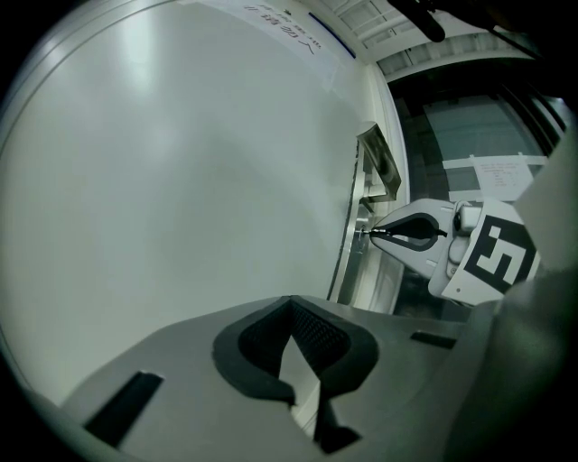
point [368, 130] distance from point [366, 235] (centimeters): 16
camera range to the key near [366, 232] (centimeters): 20
lens-to-point [392, 153] distance (centimeters): 27
measured depth of point [332, 185] (centimeters): 17
viewer distance to point [368, 130] (centimeters): 10
camera depth of point [409, 264] (centimeters): 13
